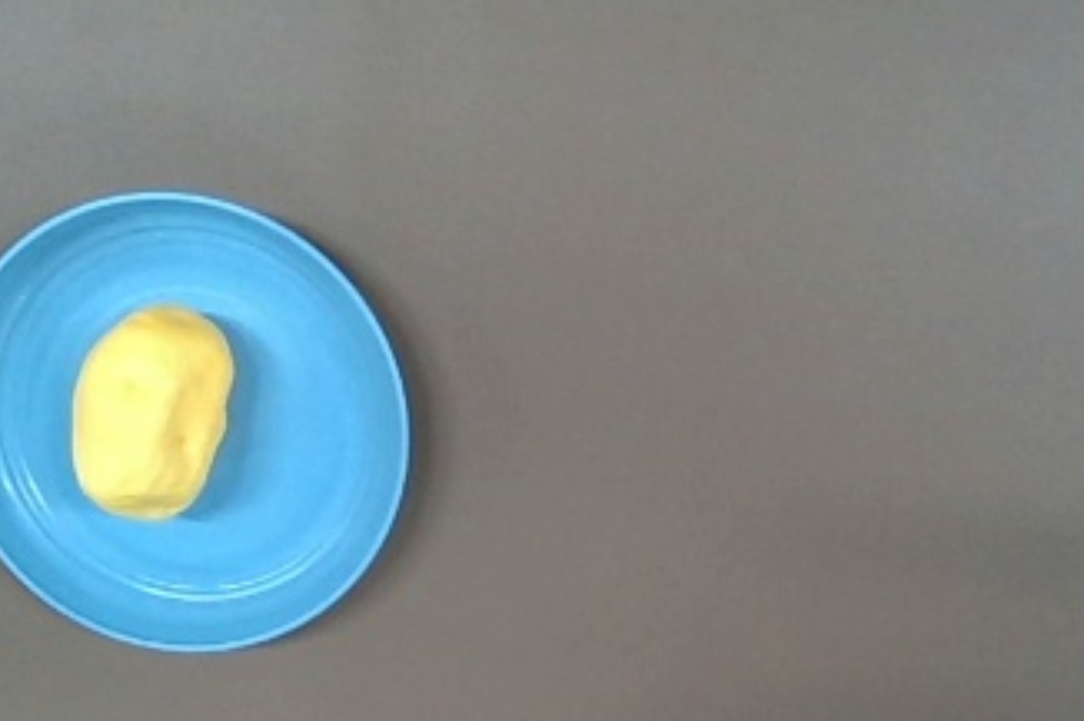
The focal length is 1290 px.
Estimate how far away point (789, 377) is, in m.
0.57
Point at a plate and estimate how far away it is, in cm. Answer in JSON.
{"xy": [287, 523], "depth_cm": 57.8}
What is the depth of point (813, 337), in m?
0.56
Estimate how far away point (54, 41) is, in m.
0.53
